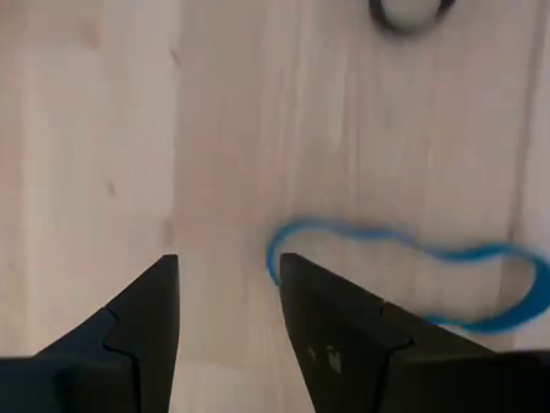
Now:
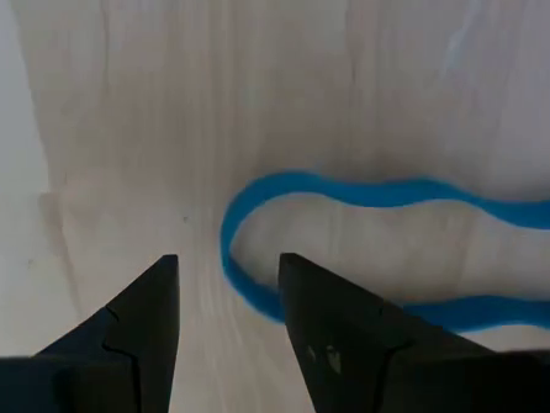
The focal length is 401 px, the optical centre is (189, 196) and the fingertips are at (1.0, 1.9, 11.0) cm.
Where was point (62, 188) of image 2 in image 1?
[176, 217]
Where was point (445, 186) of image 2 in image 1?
[401, 234]
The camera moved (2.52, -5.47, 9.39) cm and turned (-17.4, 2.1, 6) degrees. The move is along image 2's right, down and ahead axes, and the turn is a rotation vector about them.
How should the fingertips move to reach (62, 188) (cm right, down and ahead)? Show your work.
In image 1: (176, 217)
Lens distortion: small
Corrected for the turn = (176, 217) rotated by (17.4, -2.1, -6) degrees = (156, 95)
Shift in x = 156 - 62 = 94 px
Pixels from centre = 156 - 189 = -33 px
Depth = (focal length * move right - pixels from centre * move ahead) / shift = (401 * 2.52 - (-33) * 9.39) / 94 = (1010.52 - (-309.87)) / 94 = 1320.39 / 94 = 14.0 cm
Right of the camera = (x - centre x) * depth / focal length = (62 - 189) * 14.0 / 401 = -4.4 cm
Down from the camera = (y - centre y) * depth / focal length = (188 - 196) * 14.0 / 401 = -0.3 cm
From the fingertips = (right, down, depth) - fingertips = (-4.4, -0.3, 14.0) - (1.0, 1.9, 11.0) = (-5.4, -2.2, 3.0) cm
Between the fingers? no
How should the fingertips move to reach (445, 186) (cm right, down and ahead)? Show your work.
In image 1: (401, 234)
Lens distortion: small
Corrected for the turn = (401, 234) rotated by (17.4, -2.1, -6) degrees = (384, 89)
Shift in y = 89 - 186 = -97 px
Pixels from centre = 89 - 196 = -107 px
Depth = (focal length * move down - pixels from centre * move ahead) / shift = (401 * (-5.47) - (-107) * 9.39) / (-97) = (-2193.47 - (-1004.73)) / (-97) = -1188.74 / (-97) = 12.3 cm
Right of the camera = (x - centre x) * depth / focal length = (445 - 189) * 12.3 / 401 = 7.9 cm
Down from the camera = (y - centre y) * depth / focal length = (186 - 196) * 12.3 / 401 = -0.3 cm
From the fingertips = (right, down, depth) - fingertips = (7.9, -0.3, 12.3) - (1.0, 1.9, 11.0) = (6.9, -2.2, 1.3) cm
Between the fingers? no
